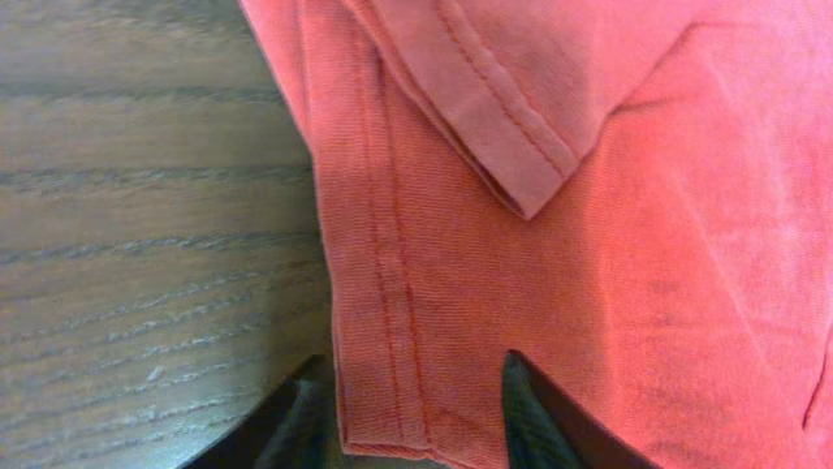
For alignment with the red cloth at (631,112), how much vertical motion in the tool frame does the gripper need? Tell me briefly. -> Jog 5.5 centimeters up.
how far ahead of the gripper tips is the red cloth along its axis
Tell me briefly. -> 3.6 centimeters along the approach axis.
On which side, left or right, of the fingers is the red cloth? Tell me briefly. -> right
